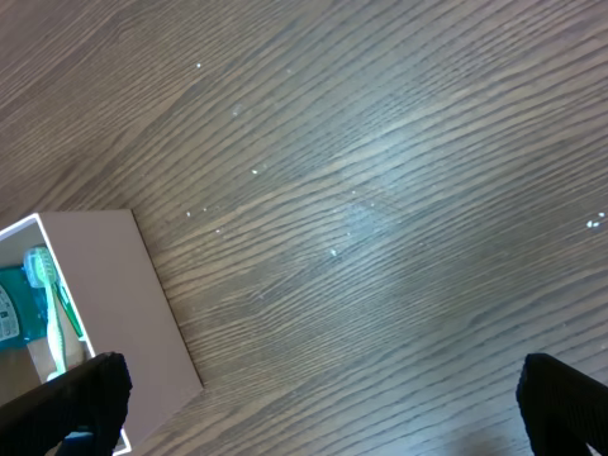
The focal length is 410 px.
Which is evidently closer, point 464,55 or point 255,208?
point 464,55

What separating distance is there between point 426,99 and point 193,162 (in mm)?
211

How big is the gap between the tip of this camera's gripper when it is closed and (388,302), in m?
0.254

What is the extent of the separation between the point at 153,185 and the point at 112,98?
0.095 metres

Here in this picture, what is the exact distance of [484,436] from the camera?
323mm

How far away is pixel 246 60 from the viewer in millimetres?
359

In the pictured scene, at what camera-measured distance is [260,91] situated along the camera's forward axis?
0.357 meters

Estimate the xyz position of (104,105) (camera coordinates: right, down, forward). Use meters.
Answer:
(-0.193, -0.118, 0.402)

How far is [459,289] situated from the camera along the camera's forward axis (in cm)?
32.2

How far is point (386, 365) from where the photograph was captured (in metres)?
0.342

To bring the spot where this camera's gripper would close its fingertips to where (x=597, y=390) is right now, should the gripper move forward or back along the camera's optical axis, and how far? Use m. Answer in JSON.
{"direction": "back", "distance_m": 0.025}

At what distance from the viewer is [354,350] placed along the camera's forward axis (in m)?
0.349

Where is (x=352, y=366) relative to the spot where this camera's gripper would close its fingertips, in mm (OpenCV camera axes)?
(39, 84, 255)

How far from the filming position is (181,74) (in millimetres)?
377

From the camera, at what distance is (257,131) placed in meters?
0.360

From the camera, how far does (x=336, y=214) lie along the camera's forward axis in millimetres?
346

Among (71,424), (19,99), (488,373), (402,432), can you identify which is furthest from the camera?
(19,99)

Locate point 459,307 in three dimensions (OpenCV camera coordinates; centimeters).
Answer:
(12.4, 6.3, 32.2)

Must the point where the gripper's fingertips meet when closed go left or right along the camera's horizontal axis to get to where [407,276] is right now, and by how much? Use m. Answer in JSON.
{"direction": "right", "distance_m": 0.081}

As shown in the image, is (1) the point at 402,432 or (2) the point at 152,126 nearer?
(1) the point at 402,432

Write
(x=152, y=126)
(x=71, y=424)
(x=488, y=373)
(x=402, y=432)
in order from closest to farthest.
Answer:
(x=71, y=424)
(x=488, y=373)
(x=402, y=432)
(x=152, y=126)

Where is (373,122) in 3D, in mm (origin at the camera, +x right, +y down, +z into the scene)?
(56, -86, 332)

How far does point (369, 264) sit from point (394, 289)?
29 mm

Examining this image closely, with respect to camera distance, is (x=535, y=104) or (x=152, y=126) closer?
(x=535, y=104)

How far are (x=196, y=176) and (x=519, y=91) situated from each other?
27.7 cm

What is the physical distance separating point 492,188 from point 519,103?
0.066 metres

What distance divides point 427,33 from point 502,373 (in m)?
0.273
